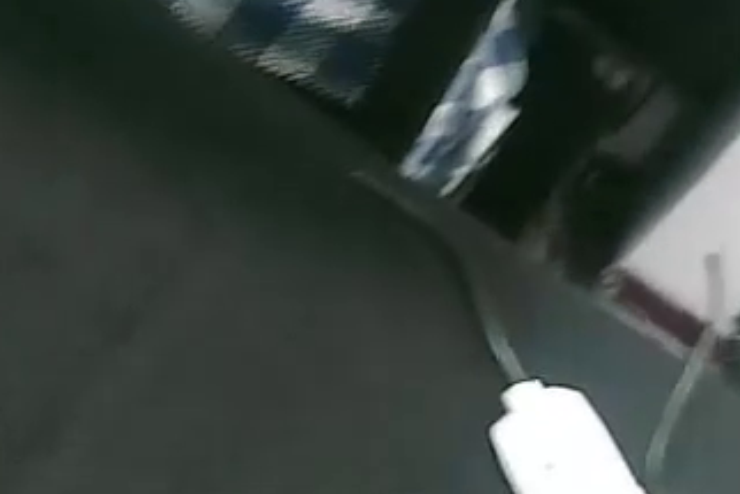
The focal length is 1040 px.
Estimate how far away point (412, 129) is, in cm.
54.4
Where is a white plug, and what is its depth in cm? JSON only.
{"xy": [573, 481], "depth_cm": 32.7}
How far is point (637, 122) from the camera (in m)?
1.49
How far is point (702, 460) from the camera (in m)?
0.41
